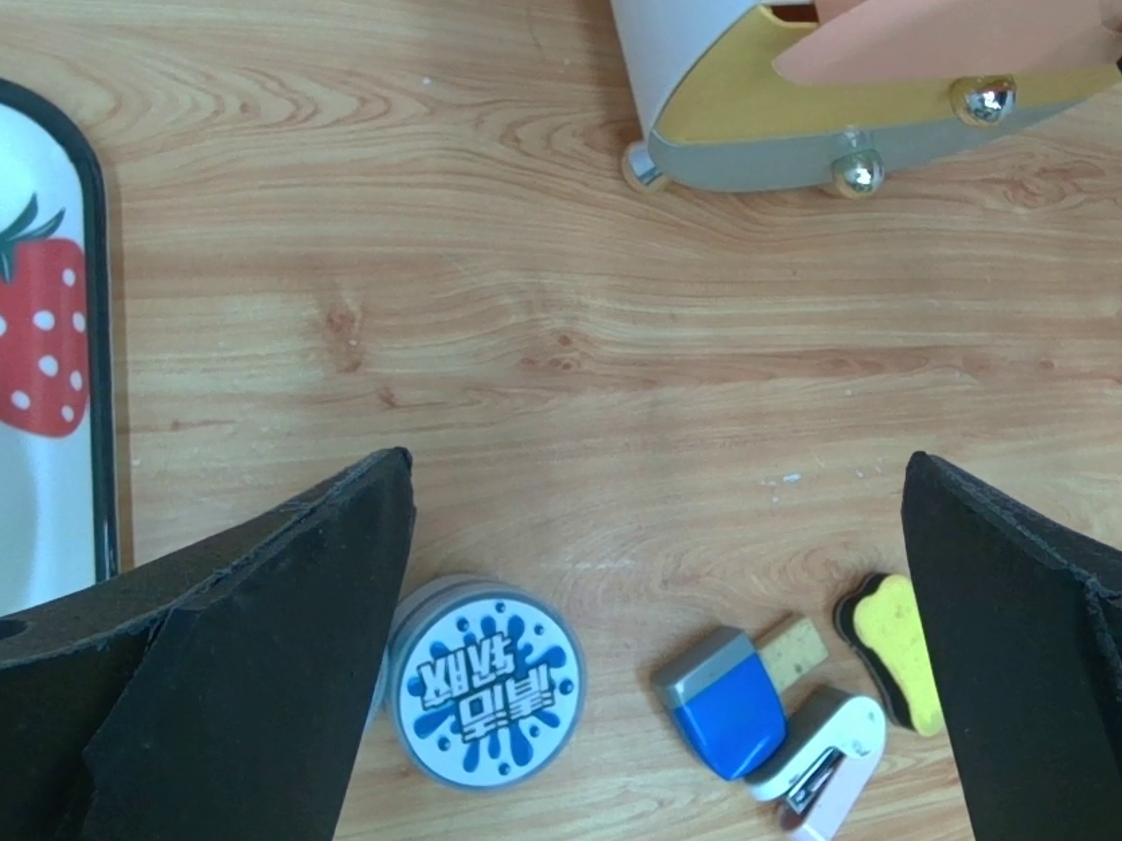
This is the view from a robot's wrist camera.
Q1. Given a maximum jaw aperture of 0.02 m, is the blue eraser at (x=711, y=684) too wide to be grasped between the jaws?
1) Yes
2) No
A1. 1) Yes

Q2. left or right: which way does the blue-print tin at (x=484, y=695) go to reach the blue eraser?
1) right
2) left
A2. 1) right

